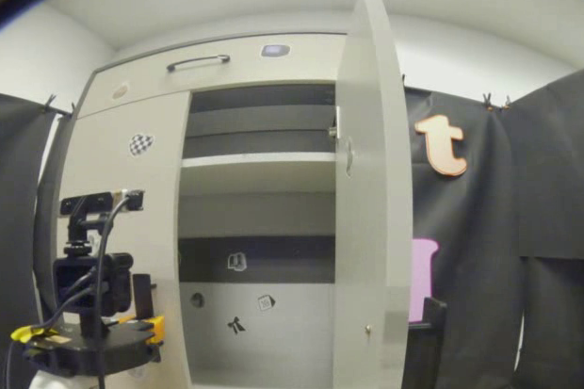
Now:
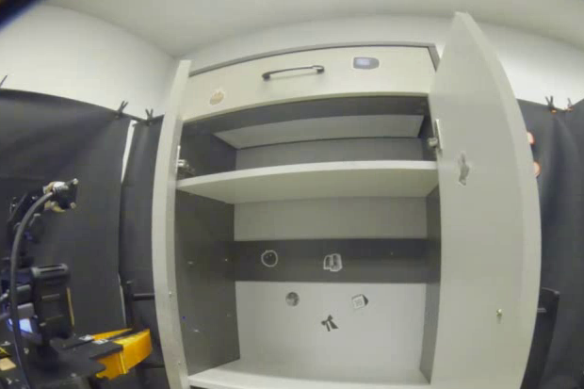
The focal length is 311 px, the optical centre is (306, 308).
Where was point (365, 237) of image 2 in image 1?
[271, 235]
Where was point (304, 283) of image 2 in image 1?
[210, 283]
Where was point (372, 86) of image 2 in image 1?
[278, 74]
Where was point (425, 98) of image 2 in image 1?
[332, 86]
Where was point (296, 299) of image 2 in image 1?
[201, 301]
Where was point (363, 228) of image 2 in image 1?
[268, 225]
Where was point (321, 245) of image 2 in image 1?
[227, 243]
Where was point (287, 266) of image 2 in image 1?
[192, 265]
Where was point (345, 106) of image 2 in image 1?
[249, 96]
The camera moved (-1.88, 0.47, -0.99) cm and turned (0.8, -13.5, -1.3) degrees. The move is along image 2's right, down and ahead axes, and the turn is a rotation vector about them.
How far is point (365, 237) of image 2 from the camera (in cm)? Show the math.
In image 1: (271, 235)
Lens distortion: too large to triangulate
Depth by eye ≈ 24.4 cm
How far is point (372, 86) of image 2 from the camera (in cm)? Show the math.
In image 1: (278, 74)
Lens distortion: too large to triangulate
Depth by eye ≈ 11.9 cm
